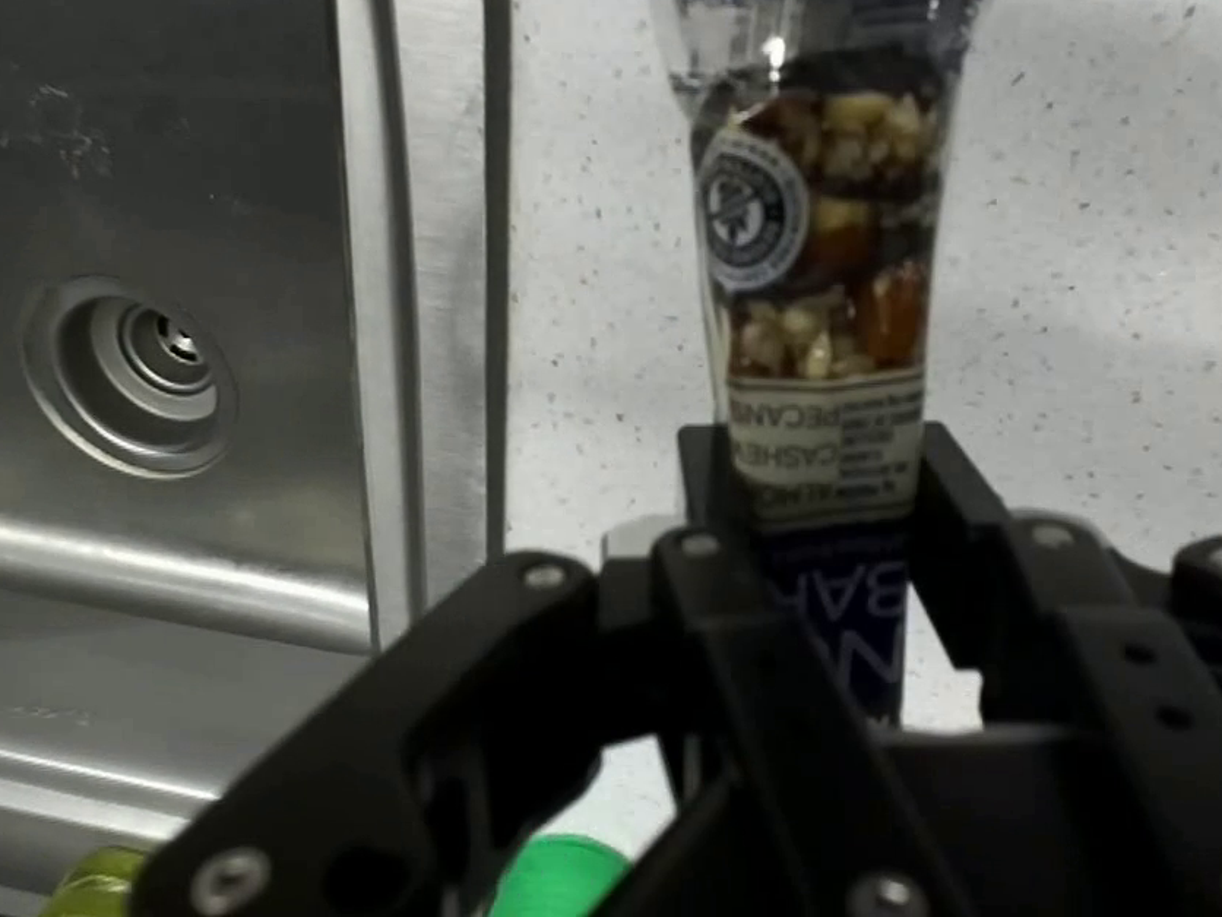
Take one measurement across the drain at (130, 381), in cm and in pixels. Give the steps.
Physical size ≈ 11.1 cm
Edge pixels: (24, 329), (226, 428)
Size in pixels = √((226 - 24)² + (428 - 329)²) = 225 px
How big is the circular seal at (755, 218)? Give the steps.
Physical size ≈ 2.0 cm
Edge pixels: (739, 129), (768, 284)
Size in pixels = √((768 - 739)² + (284 - 129)²) = 158 px
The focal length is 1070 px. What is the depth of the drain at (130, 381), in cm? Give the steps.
Depth = focal length · physical size / size in pixels = 1070 · 11.1 / 225 = 52.8 cm
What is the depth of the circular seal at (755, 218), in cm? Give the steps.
Depth = focal length · physical size / size in pixels = 1070 · 2.0 / 158 = 13.5 cm
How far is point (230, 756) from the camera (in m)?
0.514
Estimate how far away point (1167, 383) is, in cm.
30.3
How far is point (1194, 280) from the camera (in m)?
0.286
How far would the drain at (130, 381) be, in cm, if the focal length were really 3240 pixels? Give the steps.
Depth = focal length · physical size / size in pixels = 3240 · 11.1 / 225 = 159.8 cm
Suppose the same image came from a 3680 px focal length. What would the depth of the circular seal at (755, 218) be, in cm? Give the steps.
Depth = focal length · physical size / size in pixels = 3680 · 2.0 / 158 = 46.6 cm
